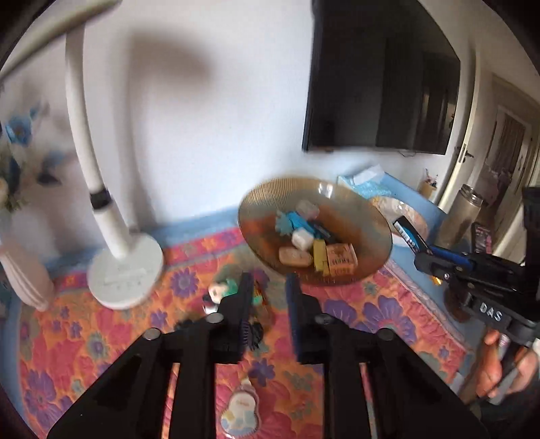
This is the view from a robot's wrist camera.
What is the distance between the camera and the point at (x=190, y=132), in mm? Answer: around 327 millimetres
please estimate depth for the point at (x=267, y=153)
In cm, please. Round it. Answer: around 43 centimetres
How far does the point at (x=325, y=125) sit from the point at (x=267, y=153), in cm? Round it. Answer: around 15 centimetres
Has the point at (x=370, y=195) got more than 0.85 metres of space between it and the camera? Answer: nope
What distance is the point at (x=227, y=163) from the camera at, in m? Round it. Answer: around 0.40 metres
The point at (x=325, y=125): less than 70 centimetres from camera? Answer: yep
